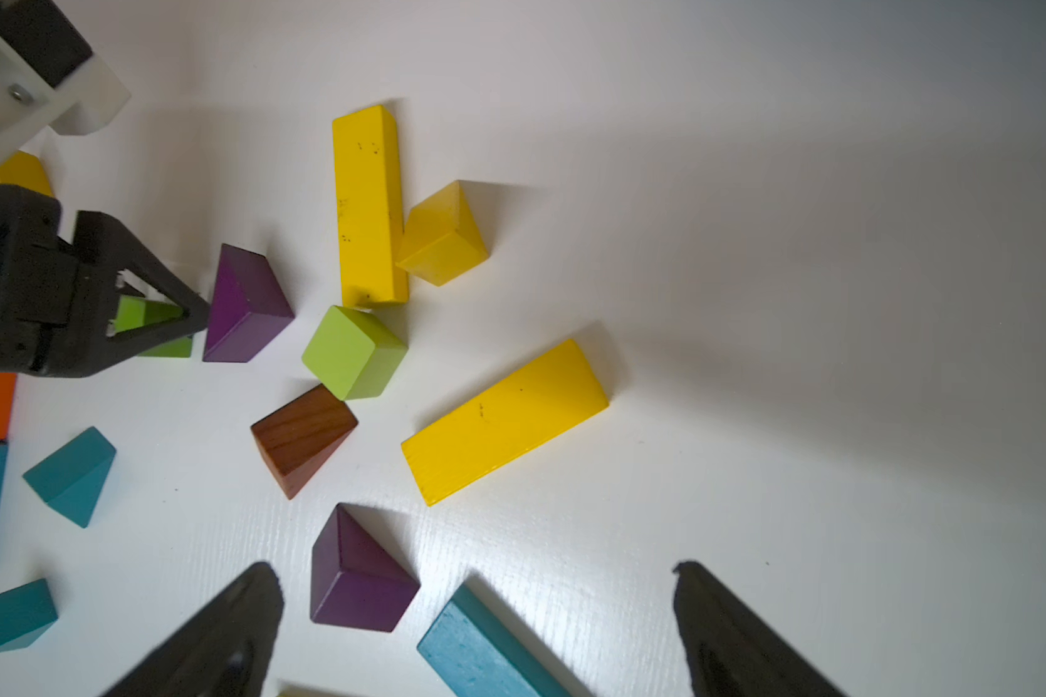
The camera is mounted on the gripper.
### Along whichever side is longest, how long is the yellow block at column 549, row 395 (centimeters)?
Approx. 8.9 centimeters.

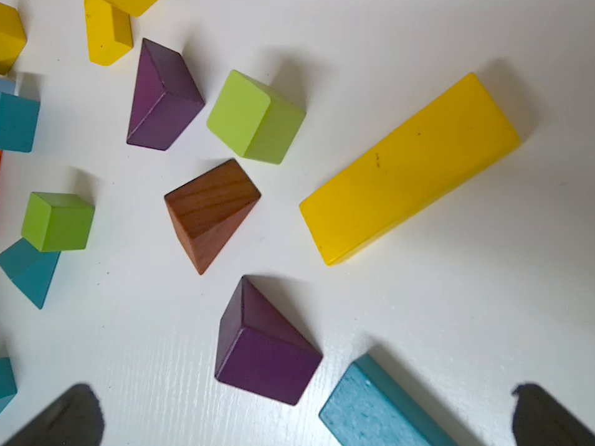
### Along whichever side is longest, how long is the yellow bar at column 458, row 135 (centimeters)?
Approx. 8.7 centimeters.

